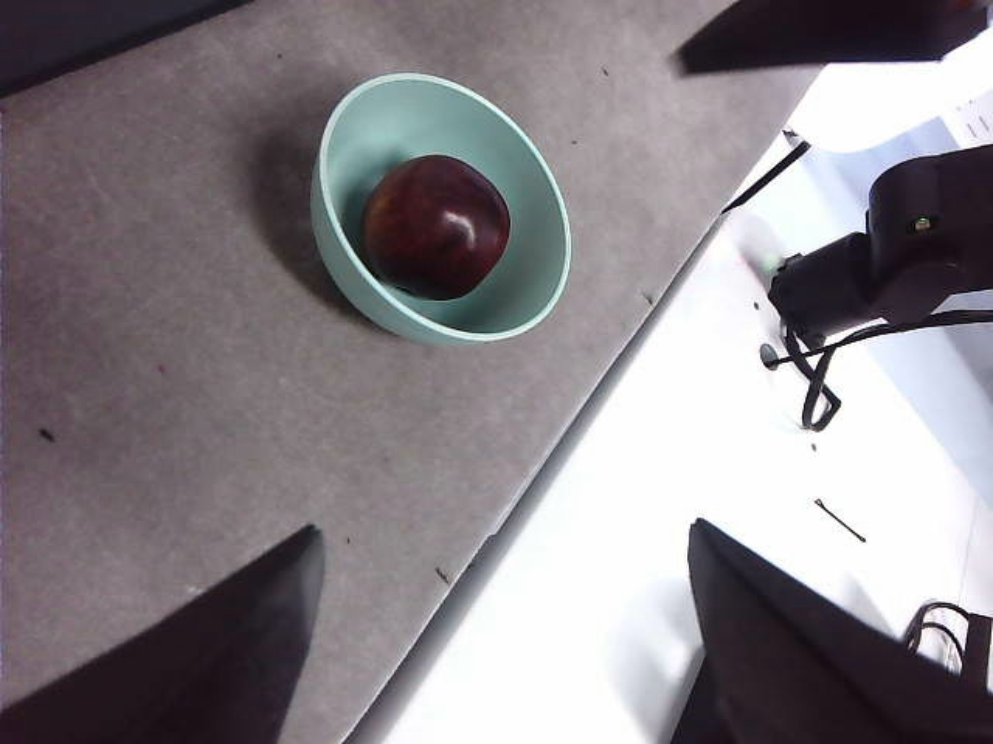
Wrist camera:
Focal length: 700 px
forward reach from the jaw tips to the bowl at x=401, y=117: 23 centimeters.
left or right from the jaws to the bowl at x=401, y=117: Left.
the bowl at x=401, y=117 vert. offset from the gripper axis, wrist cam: 7 centimeters up.
